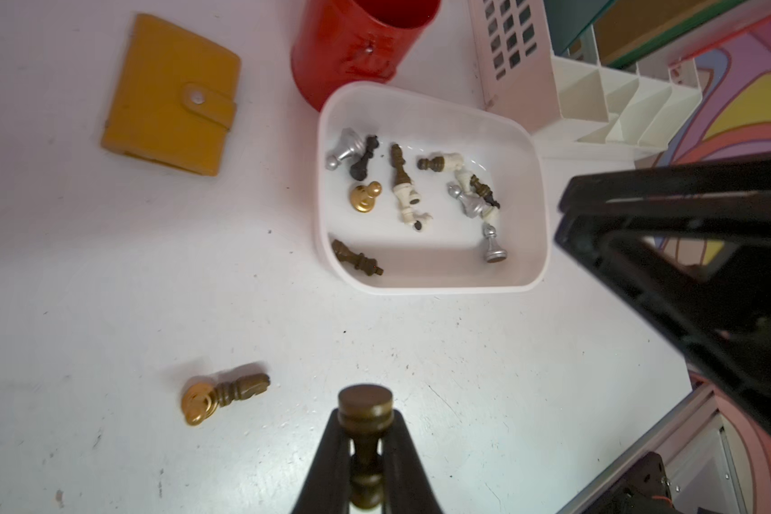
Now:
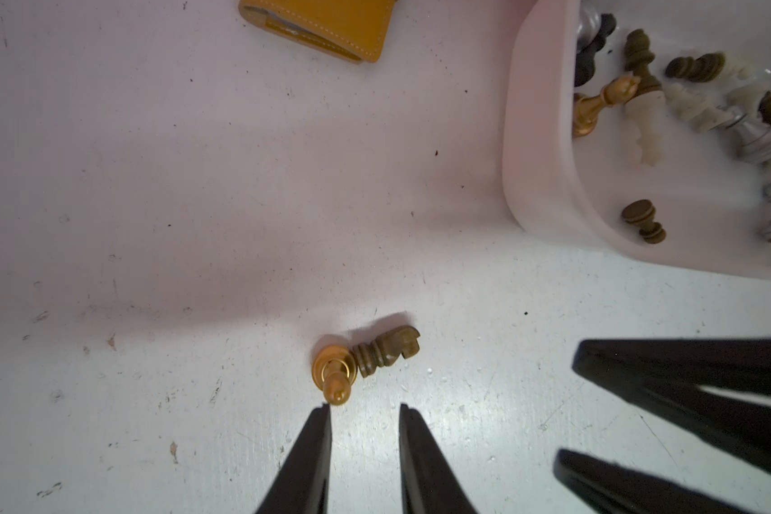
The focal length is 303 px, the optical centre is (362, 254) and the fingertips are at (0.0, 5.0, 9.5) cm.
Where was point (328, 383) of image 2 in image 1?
[189, 412]
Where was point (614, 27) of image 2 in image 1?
[378, 143]
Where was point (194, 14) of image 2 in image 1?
[65, 146]
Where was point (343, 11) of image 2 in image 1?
[186, 145]
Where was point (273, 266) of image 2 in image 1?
[143, 330]
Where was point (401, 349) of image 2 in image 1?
[255, 389]
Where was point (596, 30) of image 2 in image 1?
[363, 149]
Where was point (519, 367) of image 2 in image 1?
[344, 369]
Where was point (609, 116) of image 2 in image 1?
[382, 198]
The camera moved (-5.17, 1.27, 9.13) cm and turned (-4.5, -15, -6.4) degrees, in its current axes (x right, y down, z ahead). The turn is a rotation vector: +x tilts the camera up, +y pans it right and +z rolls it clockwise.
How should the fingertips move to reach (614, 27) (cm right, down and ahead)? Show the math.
Same point in image 1: (378, 143)
Lens distortion: small
Corrected for the turn = (378, 143) rotated by (4.5, 15, 6.4) degrees = (478, 115)
Shift in x = 478 - 614 = -136 px
Pixels from centre = 478 - 362 = 116 px
Depth = (focal length * move right - pixels from centre * move ahead) / shift = (303 * (-5.17) - 116 * 9.13) / (-136) = (-1566.51 - 1059.08) / (-136) = -2625.59 / (-136) = 19.3 cm
Right of the camera: about 16.1 cm
Down from the camera: about -13.6 cm
Offset = (right, down, depth) - fingertips = (16.1, -13.6, 19.3) - (0.0, 5.0, 9.5) = (16.1, -18.6, 9.8) cm
Between the fingers? no
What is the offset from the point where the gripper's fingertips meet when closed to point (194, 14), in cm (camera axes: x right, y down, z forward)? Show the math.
Same point in image 1: (65, 146)
Lens distortion: small
Corrected for the turn = (65, 146) rotated by (4.5, 15, 6.4) degrees = (197, 117)
Shift in y = 117 - 14 = 103 px
Pixels from centre = 117 - 254 = -137 px
Depth = (focal length * move down - pixels from centre * move ahead) / shift = (303 * 1.27 - (-137) * 9.13) / 103 = (384.81 - (-1250.81)) / 103 = 1635.62 / 103 = 15.9 cm
Right of the camera: about -8.9 cm
Down from the camera: about -11.8 cm
Offset = (right, down, depth) - fingertips = (-8.9, -11.8, 15.9) - (0.0, 5.0, 9.5) = (-8.9, -16.8, 6.4) cm
Between the fingers? no
